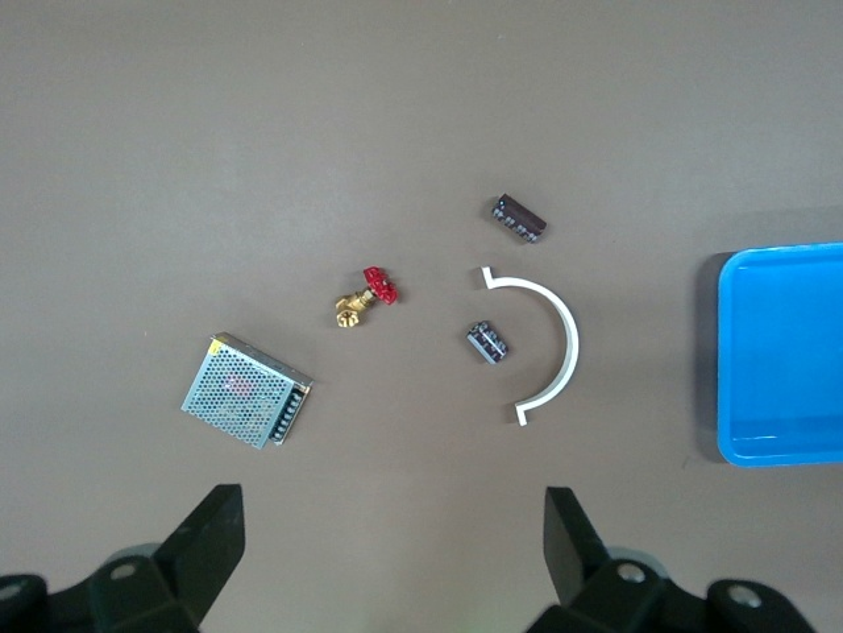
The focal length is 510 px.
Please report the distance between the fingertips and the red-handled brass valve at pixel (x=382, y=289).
43.1 centimeters
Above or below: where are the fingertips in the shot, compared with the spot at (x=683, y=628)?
above
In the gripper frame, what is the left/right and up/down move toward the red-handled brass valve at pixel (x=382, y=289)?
3.9 centimeters left; 6.2 centimeters up
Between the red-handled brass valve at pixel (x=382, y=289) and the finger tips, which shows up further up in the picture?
the red-handled brass valve at pixel (x=382, y=289)
